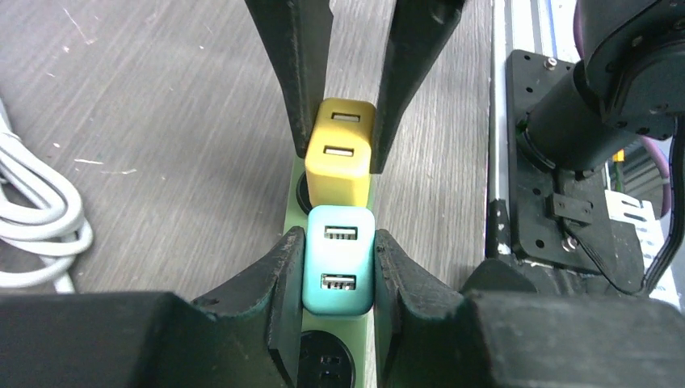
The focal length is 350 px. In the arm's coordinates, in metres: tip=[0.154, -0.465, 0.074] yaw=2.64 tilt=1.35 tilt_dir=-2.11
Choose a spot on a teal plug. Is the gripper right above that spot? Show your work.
Teal plug: at (341, 225)
Where the gripper would land: (336, 238)
Gap right in the picture ≈ -0.001 m
Gap up in the picture ≈ -0.003 m
Picture right, in the arm's axes = (cos(yaw), sin(yaw)) = (cos(2.64), sin(2.64)) = (-0.877, 0.481)
Picture up, in the arm's axes = (-sin(yaw), cos(yaw)) = (-0.481, -0.877)
Move = gap right * picture right + gap up * picture up = -0.001 * (-0.877, 0.481) + (-0.003) * (-0.481, -0.877) = (0.002, 0.002) m
Goal = tip + move = (0.154, -0.465) + (0.002, 0.002) = (0.156, -0.463) m
Length of the move = sqrt(0.002^2 + 0.002^2) = 0.003 m
Lined up (within 0.02 m)? 0.003 < 0.02, so yes
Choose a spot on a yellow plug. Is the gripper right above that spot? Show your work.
Yellow plug: at (338, 151)
Where the gripper would land: (336, 238)
Gap right in the picture ≈ -0.002 m
Gap up in the picture ≈ 0.027 m
Picture right, in the arm's axes = (cos(yaw), sin(yaw)) = (cos(2.64), sin(2.64)) = (-0.877, 0.481)
Picture up, in the arm's axes = (-sin(yaw), cos(yaw)) = (-0.481, -0.877)
Move = gap right * picture right + gap up * picture up = -0.002 * (-0.877, 0.481) + 0.027 * (-0.481, -0.877) = (-0.011, -0.025) m
Goal = tip + move = (0.154, -0.465) + (-0.011, -0.025) = (0.143, -0.490) m
Length of the move = sqrt((-0.011)^2 + (-0.025)^2) = 0.027 m
Lined up (within 0.02 m)? 0.027 >= 0.02, so no
